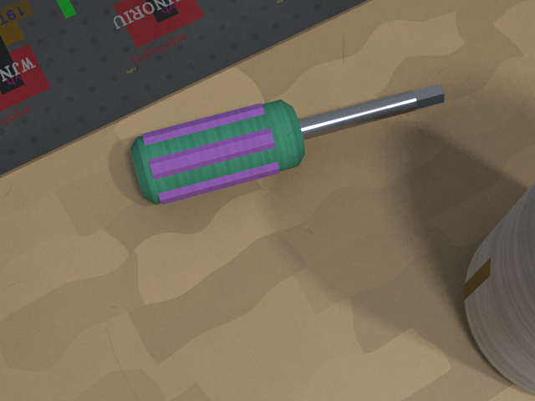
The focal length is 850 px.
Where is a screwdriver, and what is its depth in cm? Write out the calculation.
Location: (249, 143)
Opposite edges: (136, 173), (443, 91)
Apparent span = √((443 - 136)² + (173 - 91)²) = 318 px
Actual span ≈ 10.4 cm
Depth = focal length · actual span / apparent span = 850 · 10.4 / 318 = 27.8 cm
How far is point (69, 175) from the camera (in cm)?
28.9
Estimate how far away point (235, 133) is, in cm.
26.8
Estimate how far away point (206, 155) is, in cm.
26.6
